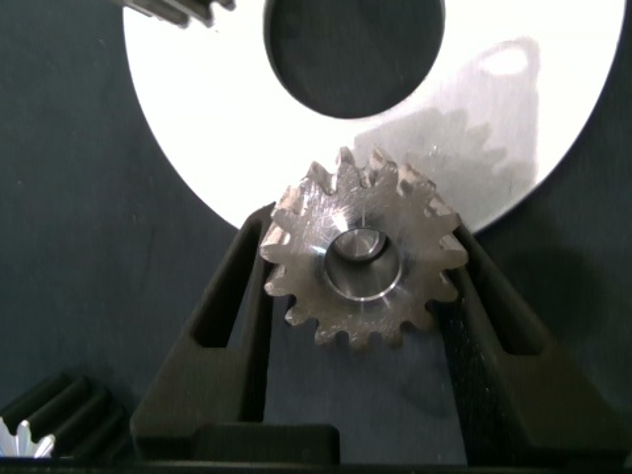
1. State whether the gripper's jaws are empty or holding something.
The jaws are holding something between them.
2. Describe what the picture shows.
A black two-fingered gripper holds a silver gear above a dark surface, with a shiny flat ring behind it and parts of other toothed pieces at the edges.
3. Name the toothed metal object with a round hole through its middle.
a metal gear
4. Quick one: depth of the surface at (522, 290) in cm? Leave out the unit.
13.5
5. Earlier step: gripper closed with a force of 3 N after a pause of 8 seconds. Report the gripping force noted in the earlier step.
3 N
